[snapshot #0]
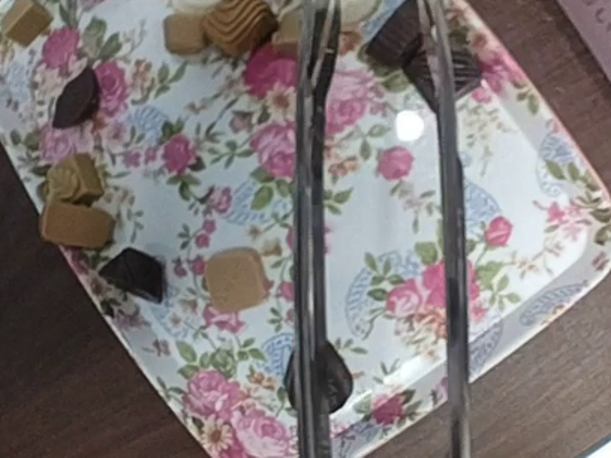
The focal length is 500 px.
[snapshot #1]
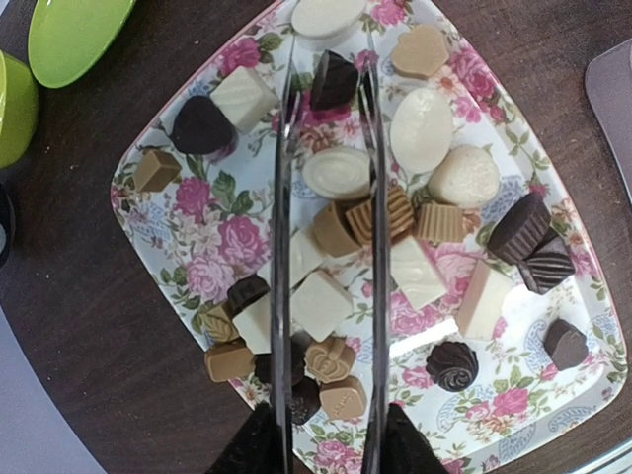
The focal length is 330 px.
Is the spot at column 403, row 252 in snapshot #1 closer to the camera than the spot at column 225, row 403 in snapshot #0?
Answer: Yes
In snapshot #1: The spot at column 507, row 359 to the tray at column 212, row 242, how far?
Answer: ~184 mm
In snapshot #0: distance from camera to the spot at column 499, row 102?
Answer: ~206 mm
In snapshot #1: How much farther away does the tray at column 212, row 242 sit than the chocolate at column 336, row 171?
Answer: ~38 mm
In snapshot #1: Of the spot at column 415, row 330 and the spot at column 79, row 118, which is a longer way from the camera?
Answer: The spot at column 79, row 118
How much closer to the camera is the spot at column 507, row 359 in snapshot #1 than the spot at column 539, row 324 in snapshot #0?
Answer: 31 mm
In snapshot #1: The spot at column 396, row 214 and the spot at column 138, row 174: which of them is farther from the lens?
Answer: The spot at column 138, row 174
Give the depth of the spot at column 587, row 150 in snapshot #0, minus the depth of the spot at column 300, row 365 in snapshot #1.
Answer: 36 mm
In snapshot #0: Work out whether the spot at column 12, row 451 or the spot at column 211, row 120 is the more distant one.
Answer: The spot at column 12, row 451
